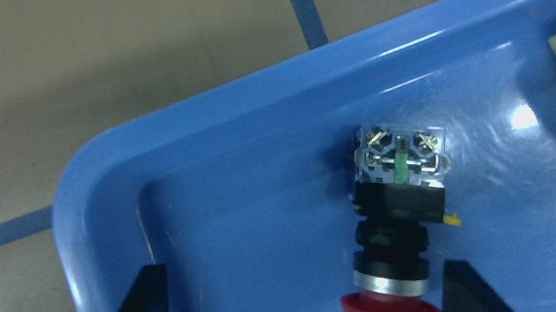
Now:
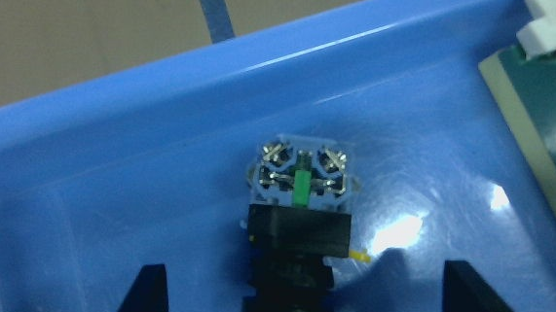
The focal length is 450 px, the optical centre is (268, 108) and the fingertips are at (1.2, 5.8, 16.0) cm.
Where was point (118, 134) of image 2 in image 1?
[237, 127]
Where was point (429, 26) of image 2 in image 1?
[506, 14]
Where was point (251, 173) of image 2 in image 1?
[358, 157]
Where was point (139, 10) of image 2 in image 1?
[235, 8]
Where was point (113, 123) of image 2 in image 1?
[233, 120]
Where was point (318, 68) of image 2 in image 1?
[406, 58]
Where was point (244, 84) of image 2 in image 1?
[343, 79]
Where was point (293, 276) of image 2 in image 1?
[395, 237]
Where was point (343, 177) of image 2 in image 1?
[435, 157]
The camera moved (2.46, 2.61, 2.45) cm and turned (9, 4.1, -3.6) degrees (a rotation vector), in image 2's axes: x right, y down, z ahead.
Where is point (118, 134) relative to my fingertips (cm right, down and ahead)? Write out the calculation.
Same point in image 1: (237, 127)
Lens distortion: small
Corrected for the turn = (237, 127) rotated by (-9, -4.1, 3.6) degrees = (200, 196)
Disparity in x = 200 - 118 = 82 px
Pixels from centre = 200 - 268 = -68 px
Depth = (focal length × move right - pixels from centre × move ahead) / disparity = (450 × 2.46 - (-68) × 2.45) / 82 = (1107 - (-166.6)) / 82 = 1273.6 / 82 = 15.5 cm
Right of the camera = (x - centre x) × depth / focal length = (118 - 268) × 15.5 / 450 = -5.2 cm
Down from the camera = (y - centre y) × depth / focal length = (134 - 108) × 15.5 / 450 = 0.9 cm
From the fingertips = (right, down, depth) - fingertips = (-5.2, 0.9, 15.5) - (1.2, 5.8, 16.0) = (-6.4, -4.9, -0.5) cm
Between the fingers? no
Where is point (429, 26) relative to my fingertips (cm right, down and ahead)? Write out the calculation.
Same point in image 1: (506, 14)
Lens distortion: small
Corrected for the turn = (506, 14) rotated by (-9, -4.1, 3.6) degrees = (466, 101)
Disparity in y = 101 - 26 = 75 px
Pixels from centre = 101 - 108 = -7 px
Depth = (focal length × move down - pixels from centre × move ahead) / disparity = (450 × 2.61 - (-7) × 2.45) / 75 = (1174.5 - (-17.15)) / 75 = 1191.65 / 75 = 15.9 cm
Right of the camera = (x - centre x) × depth / focal length = (429 - 268) × 15.9 / 450 = 5.7 cm
Down from the camera = (y - centre y) × depth / focal length = (26 - 108) × 15.9 / 450 = -2.9 cm
From the fingertips = (right, down, depth) - fingertips = (5.7, -2.9, 15.9) - (1.2, 5.8, 16.0) = (4.5, -8.7, -0.1) cm
Between the fingers? no
